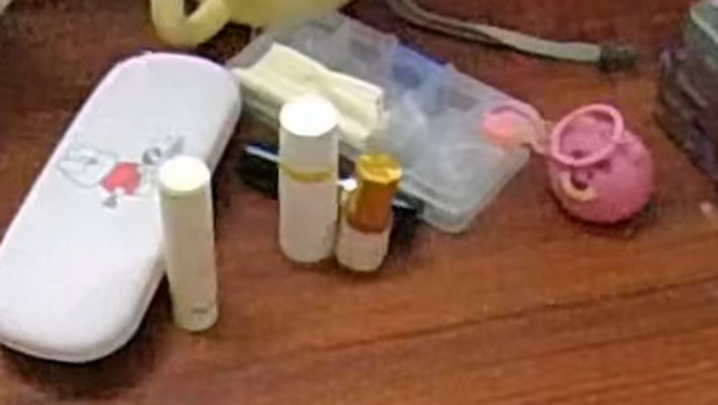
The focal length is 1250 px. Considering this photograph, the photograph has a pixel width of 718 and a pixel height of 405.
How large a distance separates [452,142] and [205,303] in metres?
0.12

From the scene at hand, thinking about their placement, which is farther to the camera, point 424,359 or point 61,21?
point 61,21

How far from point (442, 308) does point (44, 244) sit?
15.1cm

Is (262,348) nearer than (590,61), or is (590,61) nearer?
(262,348)

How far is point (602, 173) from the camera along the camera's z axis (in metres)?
0.49

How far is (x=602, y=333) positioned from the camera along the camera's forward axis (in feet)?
1.57

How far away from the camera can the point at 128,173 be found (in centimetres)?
47.2

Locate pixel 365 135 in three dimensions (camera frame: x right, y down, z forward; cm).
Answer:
(0.3, -2.7, 51.2)

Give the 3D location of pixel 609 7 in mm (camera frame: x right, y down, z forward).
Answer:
(120, -94, 607)

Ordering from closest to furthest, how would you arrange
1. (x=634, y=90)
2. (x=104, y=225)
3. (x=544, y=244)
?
(x=104, y=225) → (x=544, y=244) → (x=634, y=90)

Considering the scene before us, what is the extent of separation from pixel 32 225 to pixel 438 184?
16.0 centimetres

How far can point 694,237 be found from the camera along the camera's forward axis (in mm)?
505

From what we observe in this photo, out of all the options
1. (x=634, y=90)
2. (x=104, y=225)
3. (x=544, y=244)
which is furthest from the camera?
(x=634, y=90)

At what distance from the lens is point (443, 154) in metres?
0.51

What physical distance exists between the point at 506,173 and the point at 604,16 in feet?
0.45

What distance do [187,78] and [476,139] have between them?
0.12 meters

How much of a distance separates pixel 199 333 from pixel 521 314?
122 millimetres

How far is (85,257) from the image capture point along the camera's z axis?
17.73 inches

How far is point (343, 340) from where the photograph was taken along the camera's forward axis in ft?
1.53

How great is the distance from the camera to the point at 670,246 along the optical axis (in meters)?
0.50

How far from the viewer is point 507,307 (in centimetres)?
47.8

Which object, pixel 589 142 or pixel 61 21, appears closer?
pixel 589 142

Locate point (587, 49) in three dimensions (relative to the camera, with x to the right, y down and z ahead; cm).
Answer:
(10.6, -7.1, 58.5)
